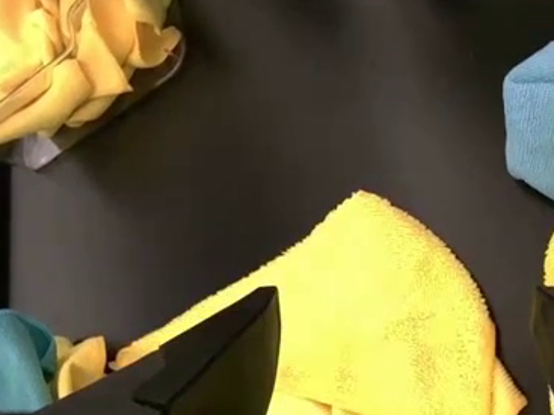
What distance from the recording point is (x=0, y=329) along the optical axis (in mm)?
337

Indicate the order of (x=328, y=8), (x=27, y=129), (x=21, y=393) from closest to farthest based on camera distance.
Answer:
(x=21, y=393) → (x=328, y=8) → (x=27, y=129)

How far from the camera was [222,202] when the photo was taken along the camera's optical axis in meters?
0.396

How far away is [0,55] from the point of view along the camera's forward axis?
482 mm

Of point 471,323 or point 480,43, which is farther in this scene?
point 480,43

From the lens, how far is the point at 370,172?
1.071ft

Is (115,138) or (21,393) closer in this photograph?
(21,393)

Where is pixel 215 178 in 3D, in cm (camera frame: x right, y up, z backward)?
(-4.7, 2.2, -40.9)

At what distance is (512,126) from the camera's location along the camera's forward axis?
248mm

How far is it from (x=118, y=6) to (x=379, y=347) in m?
0.362

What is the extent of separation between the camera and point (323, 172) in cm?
34.9

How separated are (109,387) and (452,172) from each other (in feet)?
0.866

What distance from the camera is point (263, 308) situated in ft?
0.308

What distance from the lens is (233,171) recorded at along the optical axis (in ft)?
1.315

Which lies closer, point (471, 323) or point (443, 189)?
point (471, 323)

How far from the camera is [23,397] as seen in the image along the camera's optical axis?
0.333 metres

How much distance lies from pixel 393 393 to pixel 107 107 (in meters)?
0.385

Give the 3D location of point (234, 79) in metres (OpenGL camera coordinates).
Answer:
(-0.033, 0.108, -0.433)

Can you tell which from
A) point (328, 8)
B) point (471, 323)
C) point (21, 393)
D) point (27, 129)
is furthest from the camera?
point (27, 129)

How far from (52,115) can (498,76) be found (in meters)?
0.391

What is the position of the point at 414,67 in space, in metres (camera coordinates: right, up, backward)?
(0.096, 0.097, -0.333)

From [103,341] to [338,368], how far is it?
0.626 feet

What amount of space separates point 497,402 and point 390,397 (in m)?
0.058
